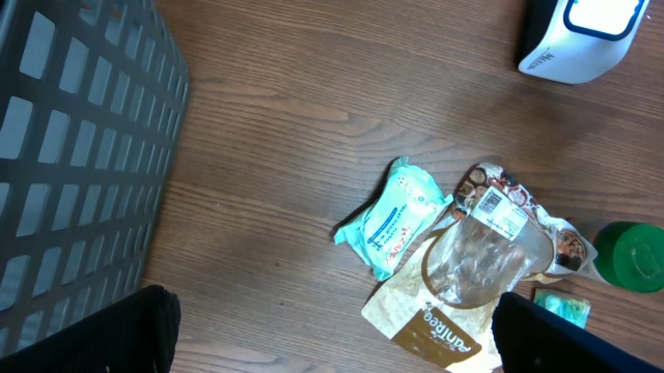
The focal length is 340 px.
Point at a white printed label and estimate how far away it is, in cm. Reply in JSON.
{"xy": [496, 211], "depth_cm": 35.4}
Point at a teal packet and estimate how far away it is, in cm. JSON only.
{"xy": [381, 231], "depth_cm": 35.3}
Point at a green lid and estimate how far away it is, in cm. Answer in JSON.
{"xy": [635, 260], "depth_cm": 31.4}
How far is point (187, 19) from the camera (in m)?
0.38
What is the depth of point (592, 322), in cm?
39.9
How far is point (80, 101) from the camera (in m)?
0.17
